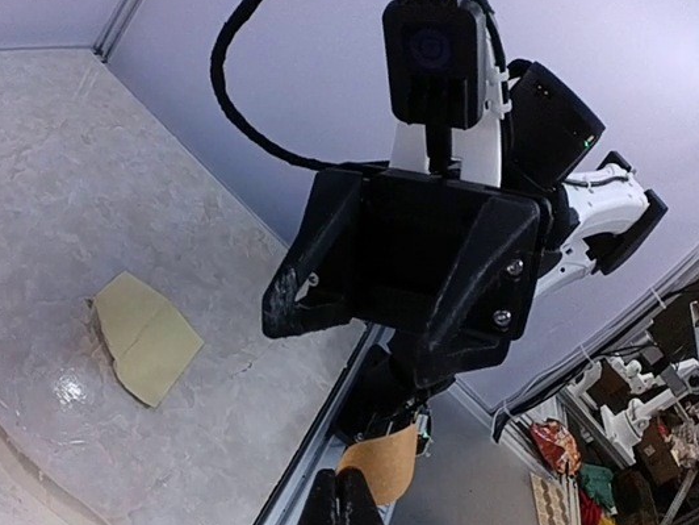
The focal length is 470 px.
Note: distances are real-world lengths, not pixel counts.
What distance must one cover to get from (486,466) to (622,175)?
1.604 feet

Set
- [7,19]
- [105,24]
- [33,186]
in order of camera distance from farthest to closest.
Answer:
[105,24]
[7,19]
[33,186]

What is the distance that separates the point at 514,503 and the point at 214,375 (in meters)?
0.519

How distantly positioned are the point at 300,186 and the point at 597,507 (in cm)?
264.0

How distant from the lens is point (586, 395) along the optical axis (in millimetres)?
1177

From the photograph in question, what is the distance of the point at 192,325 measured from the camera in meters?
0.479

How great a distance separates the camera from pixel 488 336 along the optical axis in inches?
7.33

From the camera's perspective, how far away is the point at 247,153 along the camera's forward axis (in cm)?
76.6

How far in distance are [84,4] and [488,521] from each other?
1.053 metres

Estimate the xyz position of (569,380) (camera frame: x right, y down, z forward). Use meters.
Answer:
(0.372, 0.199, 0.709)

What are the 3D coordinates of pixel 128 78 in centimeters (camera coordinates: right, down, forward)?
(-43.1, -36.0, 78.8)

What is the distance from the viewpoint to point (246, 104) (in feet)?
2.424

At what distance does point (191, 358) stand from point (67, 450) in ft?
0.560

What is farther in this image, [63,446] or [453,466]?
[453,466]

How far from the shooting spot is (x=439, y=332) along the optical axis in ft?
0.436

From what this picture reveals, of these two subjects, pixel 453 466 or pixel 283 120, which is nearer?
pixel 453 466

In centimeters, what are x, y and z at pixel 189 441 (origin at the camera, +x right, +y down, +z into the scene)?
(-14.3, 16.2, 38.2)

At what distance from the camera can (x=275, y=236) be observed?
77.8 cm

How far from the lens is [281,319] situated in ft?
0.478

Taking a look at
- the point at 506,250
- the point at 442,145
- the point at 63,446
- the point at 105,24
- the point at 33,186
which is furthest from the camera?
the point at 105,24

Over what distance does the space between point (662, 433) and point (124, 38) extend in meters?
3.299

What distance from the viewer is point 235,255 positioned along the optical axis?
2.015 feet

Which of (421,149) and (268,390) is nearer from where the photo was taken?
(421,149)
